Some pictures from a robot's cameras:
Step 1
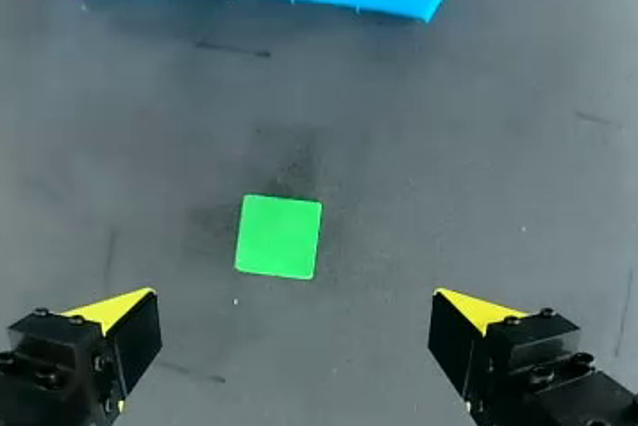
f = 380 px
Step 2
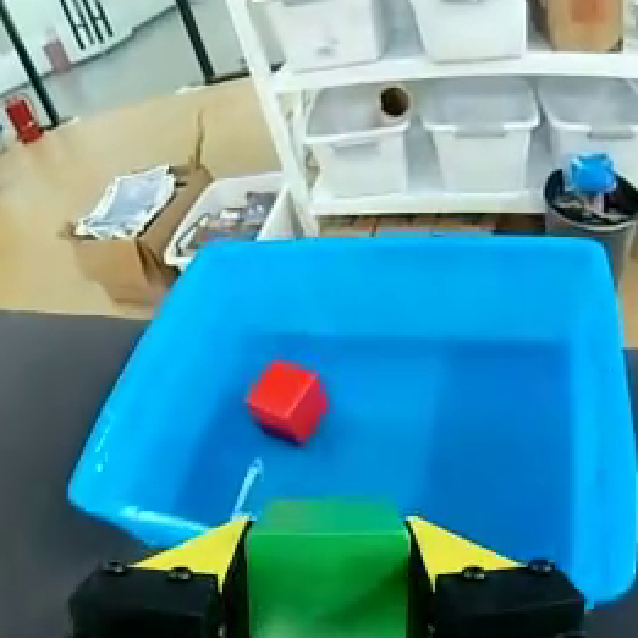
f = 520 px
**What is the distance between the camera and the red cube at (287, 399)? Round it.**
0.26 m

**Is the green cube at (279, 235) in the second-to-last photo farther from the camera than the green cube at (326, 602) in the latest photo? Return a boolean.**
true

